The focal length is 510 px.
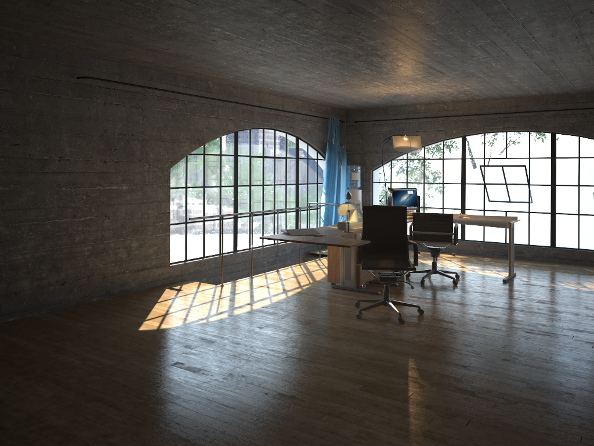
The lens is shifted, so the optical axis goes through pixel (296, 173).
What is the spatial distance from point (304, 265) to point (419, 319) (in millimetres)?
2841

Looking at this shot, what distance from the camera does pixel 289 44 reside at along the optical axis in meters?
4.70

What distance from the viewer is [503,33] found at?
4.29m

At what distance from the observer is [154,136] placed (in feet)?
19.5

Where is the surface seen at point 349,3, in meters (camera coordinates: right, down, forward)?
(0.36, -1.18, 3.56)

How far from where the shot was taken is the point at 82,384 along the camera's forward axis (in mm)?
3237

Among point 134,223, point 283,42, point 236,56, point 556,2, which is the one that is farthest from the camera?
point 134,223

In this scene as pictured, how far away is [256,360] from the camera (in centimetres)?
365

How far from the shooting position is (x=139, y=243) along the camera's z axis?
5.78m

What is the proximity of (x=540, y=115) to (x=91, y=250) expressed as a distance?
6588 millimetres

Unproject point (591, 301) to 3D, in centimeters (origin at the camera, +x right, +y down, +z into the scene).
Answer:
(311, 135, 541)

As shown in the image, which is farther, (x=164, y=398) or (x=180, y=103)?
(x=180, y=103)

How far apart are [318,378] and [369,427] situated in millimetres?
682

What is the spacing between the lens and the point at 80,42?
4.67 meters

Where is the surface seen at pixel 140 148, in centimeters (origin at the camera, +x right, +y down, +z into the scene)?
(-177, -28, 578)

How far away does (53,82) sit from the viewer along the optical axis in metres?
4.93

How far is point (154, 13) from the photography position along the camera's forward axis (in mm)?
3798

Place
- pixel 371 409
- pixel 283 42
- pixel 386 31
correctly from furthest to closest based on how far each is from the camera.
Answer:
1. pixel 283 42
2. pixel 386 31
3. pixel 371 409

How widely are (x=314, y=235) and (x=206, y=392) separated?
2037mm

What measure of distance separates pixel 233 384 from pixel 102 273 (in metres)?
2.71

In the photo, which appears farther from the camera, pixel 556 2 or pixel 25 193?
pixel 25 193

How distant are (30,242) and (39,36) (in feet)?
6.12

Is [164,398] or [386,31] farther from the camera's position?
[386,31]
